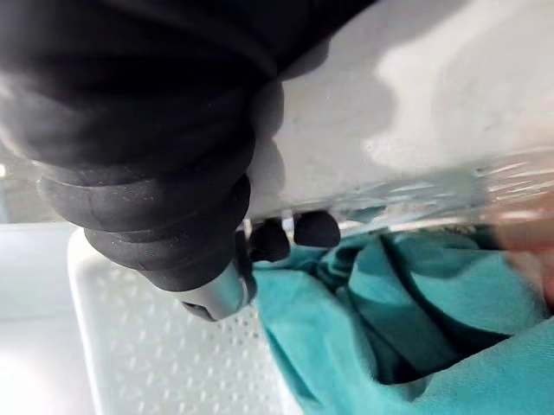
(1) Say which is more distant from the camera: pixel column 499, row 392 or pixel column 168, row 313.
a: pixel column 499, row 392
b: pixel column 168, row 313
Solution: b
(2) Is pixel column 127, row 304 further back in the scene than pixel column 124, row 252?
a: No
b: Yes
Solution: b
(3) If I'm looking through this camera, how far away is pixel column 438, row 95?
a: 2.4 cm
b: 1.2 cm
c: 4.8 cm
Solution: c
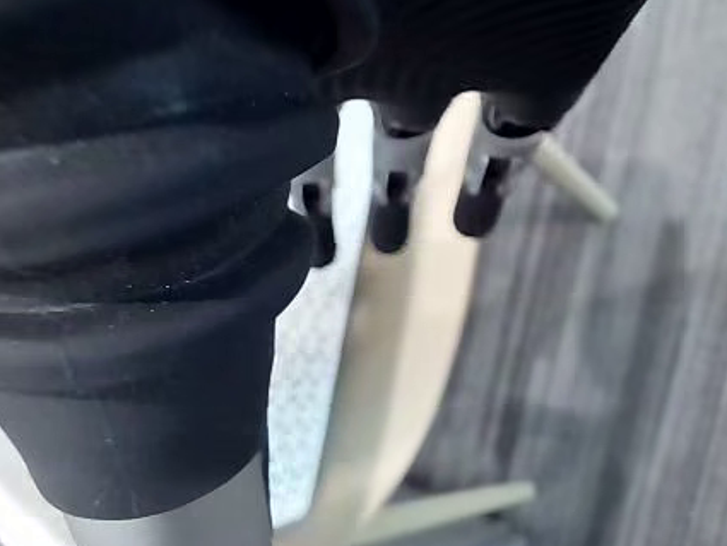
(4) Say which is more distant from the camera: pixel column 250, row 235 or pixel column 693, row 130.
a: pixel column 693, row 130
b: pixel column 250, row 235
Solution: a
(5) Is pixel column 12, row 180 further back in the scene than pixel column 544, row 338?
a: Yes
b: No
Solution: b
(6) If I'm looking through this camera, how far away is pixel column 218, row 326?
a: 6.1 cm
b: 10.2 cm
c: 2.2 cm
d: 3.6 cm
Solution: a
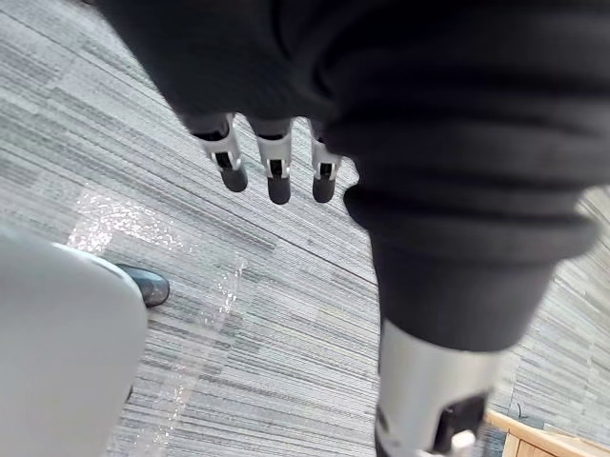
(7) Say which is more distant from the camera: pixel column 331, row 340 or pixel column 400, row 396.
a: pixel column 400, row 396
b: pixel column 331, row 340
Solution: b
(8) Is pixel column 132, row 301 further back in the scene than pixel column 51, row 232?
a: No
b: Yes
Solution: a
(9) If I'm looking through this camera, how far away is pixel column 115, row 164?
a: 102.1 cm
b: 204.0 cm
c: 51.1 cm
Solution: c
